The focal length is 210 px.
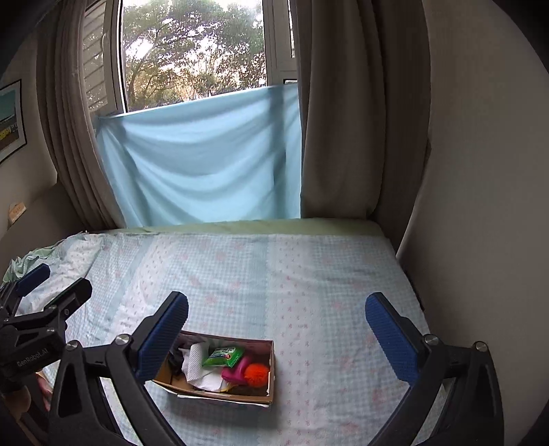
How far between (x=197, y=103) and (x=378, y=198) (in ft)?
3.321

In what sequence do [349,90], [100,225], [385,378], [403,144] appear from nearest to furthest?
[385,378]
[349,90]
[403,144]
[100,225]

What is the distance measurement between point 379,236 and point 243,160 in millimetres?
777

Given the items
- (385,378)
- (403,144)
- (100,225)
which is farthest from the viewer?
(100,225)

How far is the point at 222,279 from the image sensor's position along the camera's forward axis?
76.4 cm

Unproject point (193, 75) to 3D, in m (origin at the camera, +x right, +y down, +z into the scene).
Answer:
(-0.417, -0.817, 0.782)

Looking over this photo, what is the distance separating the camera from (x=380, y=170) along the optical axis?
2.692ft

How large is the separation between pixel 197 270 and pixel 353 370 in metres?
0.670

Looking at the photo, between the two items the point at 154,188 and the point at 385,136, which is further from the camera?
the point at 154,188

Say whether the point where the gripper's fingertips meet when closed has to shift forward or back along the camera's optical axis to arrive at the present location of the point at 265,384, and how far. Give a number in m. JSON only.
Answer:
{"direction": "forward", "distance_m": 0.313}

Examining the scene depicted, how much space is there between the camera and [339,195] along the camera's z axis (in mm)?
919

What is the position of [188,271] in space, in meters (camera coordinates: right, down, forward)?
(-0.348, 0.148, 0.797)

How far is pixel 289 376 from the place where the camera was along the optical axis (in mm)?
485

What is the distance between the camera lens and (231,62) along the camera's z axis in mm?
760

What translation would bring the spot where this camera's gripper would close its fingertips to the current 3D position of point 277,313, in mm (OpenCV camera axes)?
(7, 216, 518)

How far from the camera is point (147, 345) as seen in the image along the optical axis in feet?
0.223

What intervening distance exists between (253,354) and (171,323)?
0.520 metres

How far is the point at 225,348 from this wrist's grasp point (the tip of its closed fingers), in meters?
0.479

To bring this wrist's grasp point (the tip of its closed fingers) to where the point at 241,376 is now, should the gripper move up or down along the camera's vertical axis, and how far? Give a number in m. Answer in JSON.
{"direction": "down", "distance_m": 0.318}

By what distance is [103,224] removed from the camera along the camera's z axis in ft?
3.579

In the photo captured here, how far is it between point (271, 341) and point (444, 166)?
87.2 centimetres

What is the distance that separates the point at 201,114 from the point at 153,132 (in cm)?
31.0

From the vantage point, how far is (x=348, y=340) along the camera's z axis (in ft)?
1.791

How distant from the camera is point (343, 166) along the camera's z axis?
82.0 cm

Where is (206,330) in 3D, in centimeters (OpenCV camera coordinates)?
(-21.8, 30.5, 60.3)

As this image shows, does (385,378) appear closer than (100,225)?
Yes

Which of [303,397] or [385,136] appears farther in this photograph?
[385,136]
